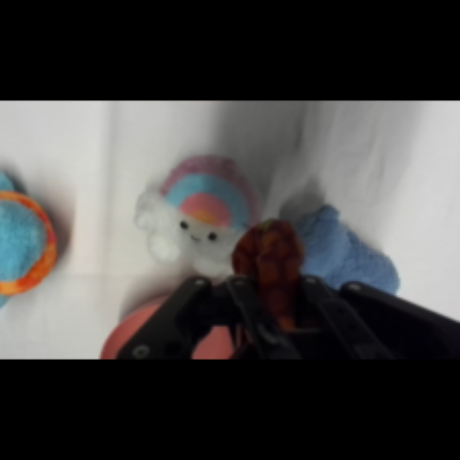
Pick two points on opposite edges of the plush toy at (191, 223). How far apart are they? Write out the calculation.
Real size ≈ 12.2 cm
Edge pixels: (171, 261), (227, 158)
Size in pixels = √((227 − 171)² + (261 − 158)²) = 117 px
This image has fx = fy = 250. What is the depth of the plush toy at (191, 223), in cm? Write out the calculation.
Distance from the camera = focal length × real size / size in pixels = 250 × 12.2 / 117 = 26.1 cm
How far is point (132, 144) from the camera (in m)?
0.279
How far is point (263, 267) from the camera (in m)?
0.130
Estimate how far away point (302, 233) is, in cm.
24.3
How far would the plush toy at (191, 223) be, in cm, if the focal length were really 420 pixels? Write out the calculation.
Distance from the camera = focal length × real size / size in pixels = 420 × 12.2 / 117 = 43.8 cm
